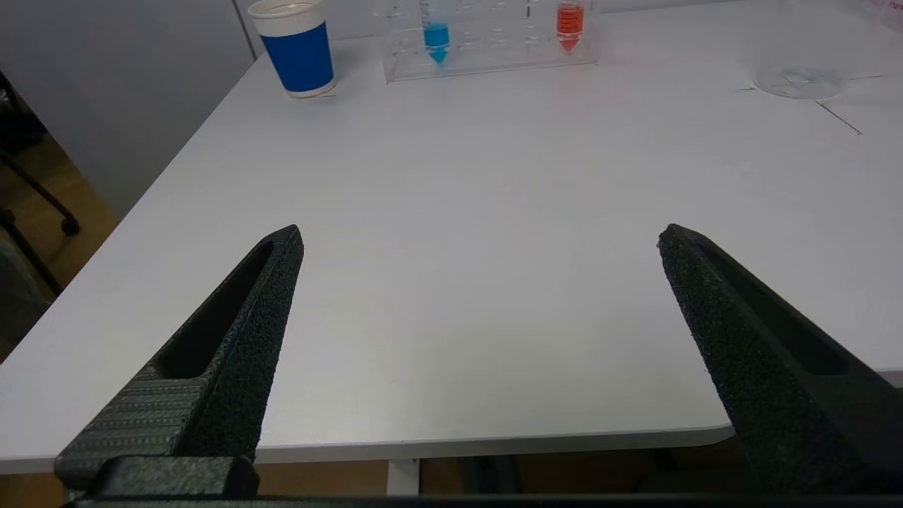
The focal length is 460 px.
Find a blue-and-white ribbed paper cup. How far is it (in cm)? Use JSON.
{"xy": [283, 37], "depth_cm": 46.8}
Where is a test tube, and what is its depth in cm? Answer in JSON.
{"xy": [572, 30], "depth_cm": 48.8}
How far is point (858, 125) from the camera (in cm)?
35.9
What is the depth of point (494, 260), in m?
0.294
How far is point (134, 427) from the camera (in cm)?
6.5
